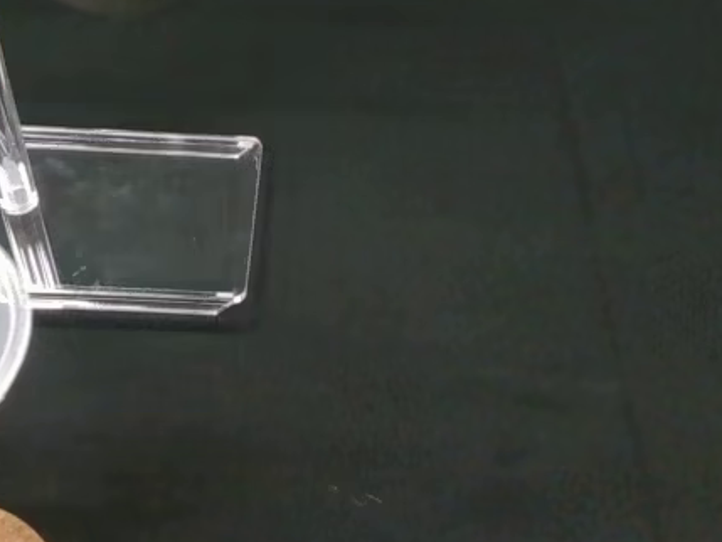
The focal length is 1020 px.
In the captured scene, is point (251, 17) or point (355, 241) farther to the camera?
point (251, 17)

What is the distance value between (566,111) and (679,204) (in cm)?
7.5

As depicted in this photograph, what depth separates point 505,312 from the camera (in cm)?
42.1

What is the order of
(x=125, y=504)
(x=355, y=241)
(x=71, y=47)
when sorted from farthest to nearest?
(x=71, y=47), (x=355, y=241), (x=125, y=504)

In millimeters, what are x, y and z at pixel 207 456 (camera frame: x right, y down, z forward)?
(-56, 68, 377)

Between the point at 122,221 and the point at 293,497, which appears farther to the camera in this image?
the point at 122,221

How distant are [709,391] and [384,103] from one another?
0.205 metres

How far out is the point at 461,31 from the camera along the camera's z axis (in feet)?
1.791

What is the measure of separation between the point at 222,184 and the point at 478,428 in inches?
6.49

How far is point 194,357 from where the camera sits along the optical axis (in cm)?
40.3

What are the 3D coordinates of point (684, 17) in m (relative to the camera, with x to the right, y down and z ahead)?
(0.175, -0.138, 0.561)

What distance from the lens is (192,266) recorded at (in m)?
0.434

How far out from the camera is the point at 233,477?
1.219ft

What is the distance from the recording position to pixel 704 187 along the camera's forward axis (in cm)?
47.3

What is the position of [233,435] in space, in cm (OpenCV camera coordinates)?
(-4.7, 6.1, 38.2)

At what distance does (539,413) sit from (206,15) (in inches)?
11.37

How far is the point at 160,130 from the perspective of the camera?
48.7 cm

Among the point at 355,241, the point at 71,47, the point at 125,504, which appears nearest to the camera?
the point at 125,504

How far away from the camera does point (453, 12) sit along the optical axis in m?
0.557

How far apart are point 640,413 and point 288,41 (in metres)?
0.267

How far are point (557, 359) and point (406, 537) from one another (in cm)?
9.7

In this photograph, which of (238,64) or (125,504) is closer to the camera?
(125,504)

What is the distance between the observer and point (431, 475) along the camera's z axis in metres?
0.373
